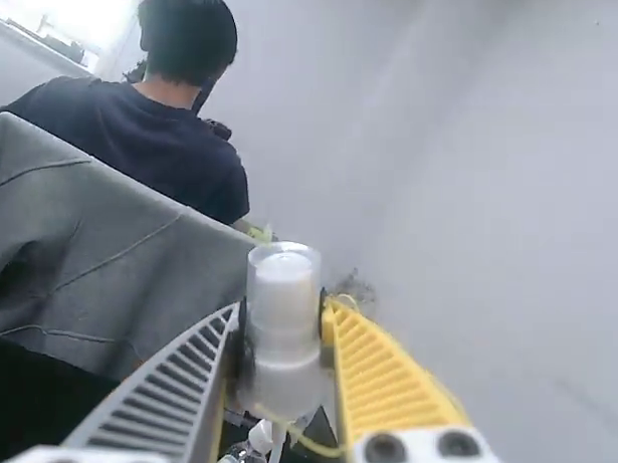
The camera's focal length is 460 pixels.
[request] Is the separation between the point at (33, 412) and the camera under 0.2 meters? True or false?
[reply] False
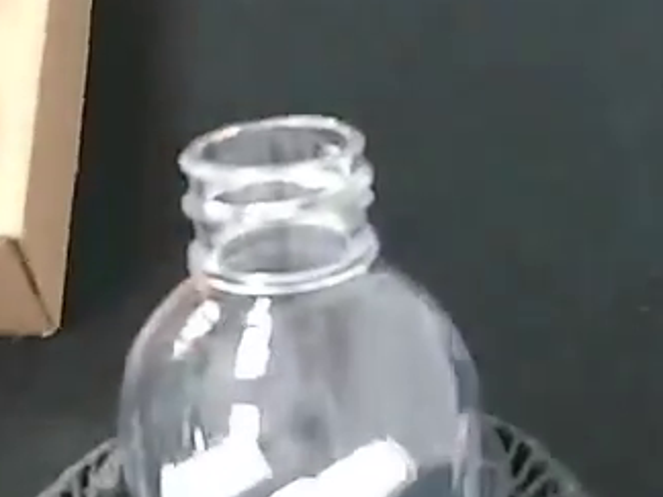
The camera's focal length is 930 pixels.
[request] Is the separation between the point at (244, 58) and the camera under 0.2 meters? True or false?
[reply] False
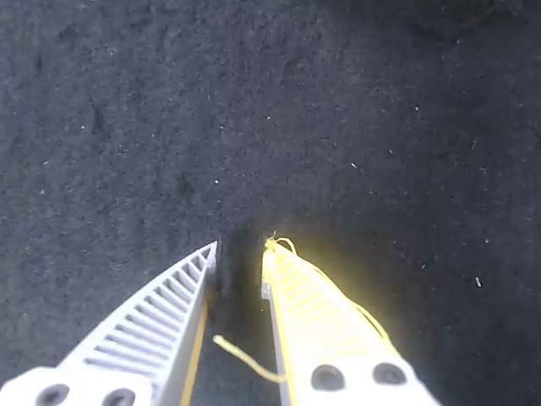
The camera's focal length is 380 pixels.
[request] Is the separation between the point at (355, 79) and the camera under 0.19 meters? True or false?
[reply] True
